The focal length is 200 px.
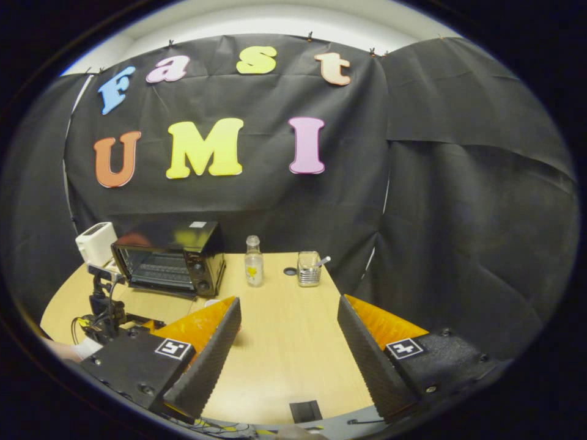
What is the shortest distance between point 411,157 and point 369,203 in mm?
336

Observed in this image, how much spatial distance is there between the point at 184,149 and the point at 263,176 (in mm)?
394

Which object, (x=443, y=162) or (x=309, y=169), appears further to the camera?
(x=309, y=169)

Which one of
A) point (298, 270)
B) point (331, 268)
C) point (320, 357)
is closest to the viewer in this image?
point (320, 357)

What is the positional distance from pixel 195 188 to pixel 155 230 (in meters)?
0.31

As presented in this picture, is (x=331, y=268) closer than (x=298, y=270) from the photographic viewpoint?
No

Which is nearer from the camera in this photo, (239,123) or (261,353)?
(261,353)

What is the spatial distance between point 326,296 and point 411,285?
0.45m

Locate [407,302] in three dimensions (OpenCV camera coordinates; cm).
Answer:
(53.3, 42.3, 71.7)

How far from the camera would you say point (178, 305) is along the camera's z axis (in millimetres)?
455

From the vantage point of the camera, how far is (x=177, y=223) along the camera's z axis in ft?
2.04

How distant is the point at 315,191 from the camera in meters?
0.87

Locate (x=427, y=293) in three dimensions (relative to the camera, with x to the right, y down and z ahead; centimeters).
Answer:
(56.1, 33.9, 61.9)

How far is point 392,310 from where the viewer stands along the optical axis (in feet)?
2.60

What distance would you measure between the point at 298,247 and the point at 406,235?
52.0 centimetres

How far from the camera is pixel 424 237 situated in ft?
2.23

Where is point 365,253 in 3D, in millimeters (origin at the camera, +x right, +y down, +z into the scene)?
(401, 211, 1020)

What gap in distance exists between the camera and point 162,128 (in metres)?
0.66

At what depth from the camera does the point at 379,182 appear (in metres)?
0.89

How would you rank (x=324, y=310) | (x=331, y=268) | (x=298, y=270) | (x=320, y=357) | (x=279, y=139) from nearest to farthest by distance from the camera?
(x=320, y=357), (x=324, y=310), (x=298, y=270), (x=279, y=139), (x=331, y=268)

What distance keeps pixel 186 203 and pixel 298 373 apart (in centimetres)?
84.0

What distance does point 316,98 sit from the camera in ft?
2.44

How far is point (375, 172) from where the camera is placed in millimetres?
874
